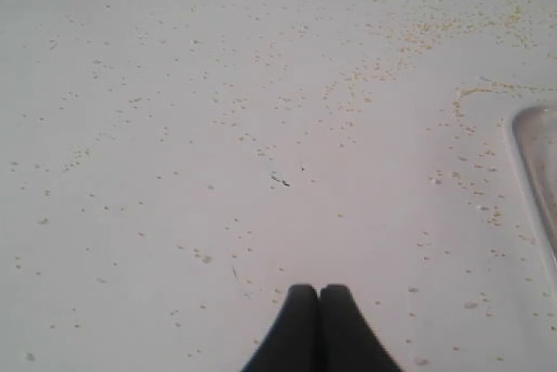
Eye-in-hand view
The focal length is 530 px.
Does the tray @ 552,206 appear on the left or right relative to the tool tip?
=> Right for the tray @ 552,206.
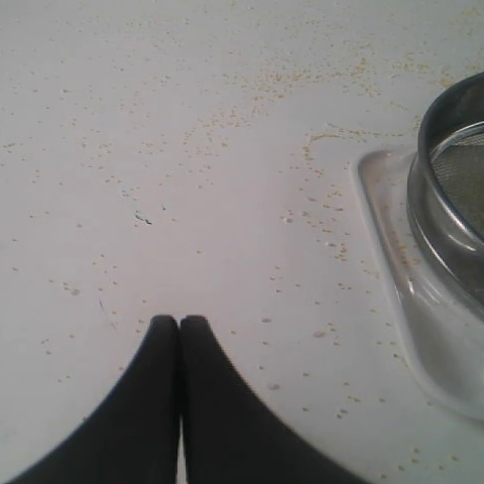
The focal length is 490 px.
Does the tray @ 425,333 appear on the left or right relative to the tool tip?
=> Right for the tray @ 425,333.
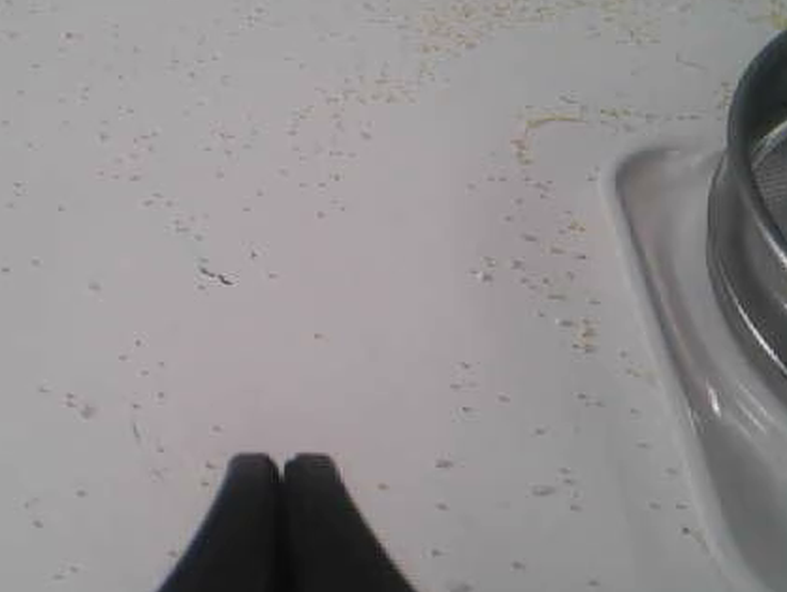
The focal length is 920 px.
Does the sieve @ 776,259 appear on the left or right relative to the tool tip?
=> Right for the sieve @ 776,259.
